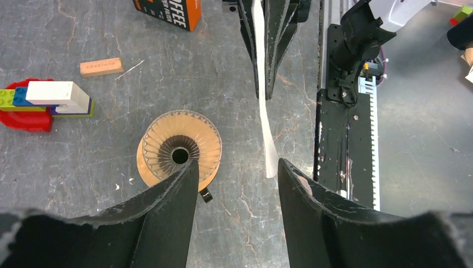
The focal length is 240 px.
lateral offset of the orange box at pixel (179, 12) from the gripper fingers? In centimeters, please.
Left: 12 centimetres.
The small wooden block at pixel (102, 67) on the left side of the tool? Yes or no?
Yes.
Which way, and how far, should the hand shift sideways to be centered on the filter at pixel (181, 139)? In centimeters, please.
Left: 8 centimetres.
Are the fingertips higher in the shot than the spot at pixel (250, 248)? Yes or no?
Yes.
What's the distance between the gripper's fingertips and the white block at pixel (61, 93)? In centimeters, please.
37 centimetres.
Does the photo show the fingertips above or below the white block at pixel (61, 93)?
Below.
